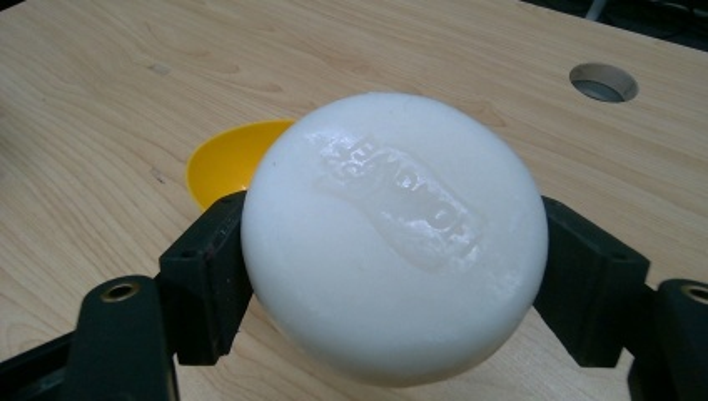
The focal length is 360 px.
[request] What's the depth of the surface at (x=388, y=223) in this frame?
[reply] about 7.1 cm
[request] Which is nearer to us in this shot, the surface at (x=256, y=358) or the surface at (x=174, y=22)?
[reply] the surface at (x=256, y=358)
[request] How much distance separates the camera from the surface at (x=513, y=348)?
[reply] about 17.7 cm
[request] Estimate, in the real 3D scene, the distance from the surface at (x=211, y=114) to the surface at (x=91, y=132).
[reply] about 9.2 cm
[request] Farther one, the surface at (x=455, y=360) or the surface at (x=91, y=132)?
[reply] the surface at (x=91, y=132)
